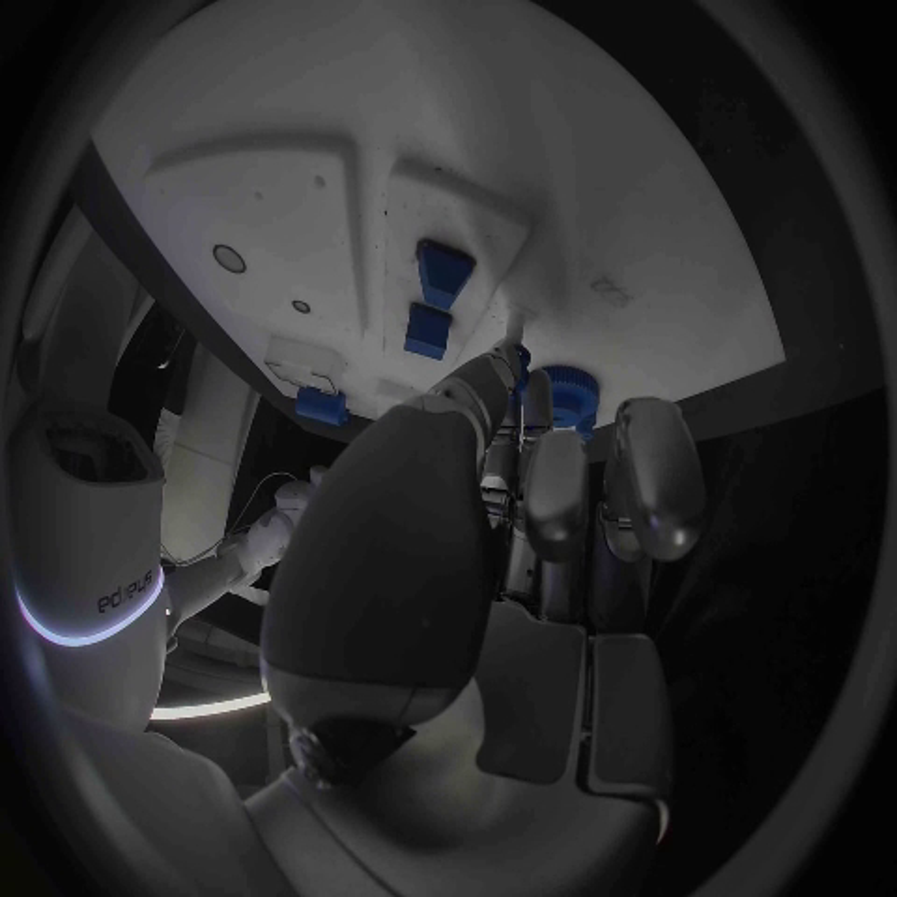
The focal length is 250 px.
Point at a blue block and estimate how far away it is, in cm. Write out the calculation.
Pixel: (443, 271)
Endpoints: (429, 302), (448, 250)
Span in pixels = √((448 - 429)² + (302 - 250)²) = 55 px
Real span ≈ 2.0 cm
Distance = focal length · real span / span in pixels = 250 · 2.0 / 55 = 9.1 cm
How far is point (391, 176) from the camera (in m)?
0.063
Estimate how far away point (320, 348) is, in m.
0.194
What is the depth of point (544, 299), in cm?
11.1
